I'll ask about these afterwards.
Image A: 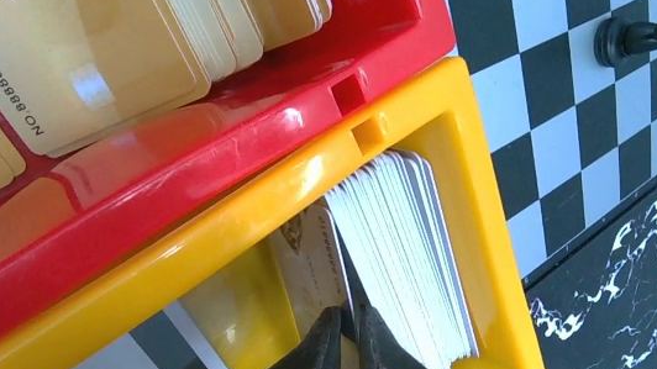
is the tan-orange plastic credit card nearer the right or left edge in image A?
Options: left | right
left
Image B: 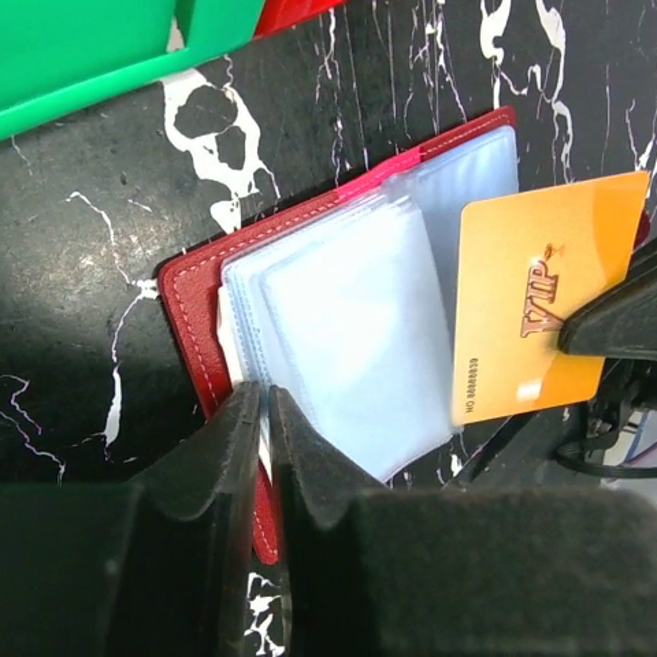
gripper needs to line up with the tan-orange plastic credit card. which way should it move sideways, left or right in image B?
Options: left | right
right
